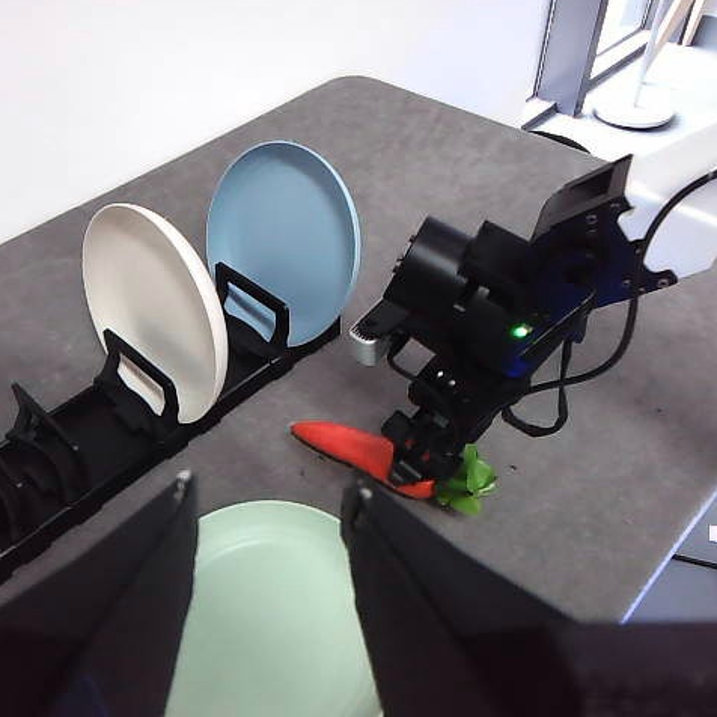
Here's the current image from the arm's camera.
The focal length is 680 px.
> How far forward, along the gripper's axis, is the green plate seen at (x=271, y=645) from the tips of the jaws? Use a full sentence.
The remaining forward travel before the fingers are even with the green plate seen at (x=271, y=645) is 288 mm.
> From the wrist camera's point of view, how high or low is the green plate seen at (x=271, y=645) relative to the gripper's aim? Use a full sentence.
In the end effector frame, the vertical misalignment between the approach axis and the green plate seen at (x=271, y=645) is 300 mm down.
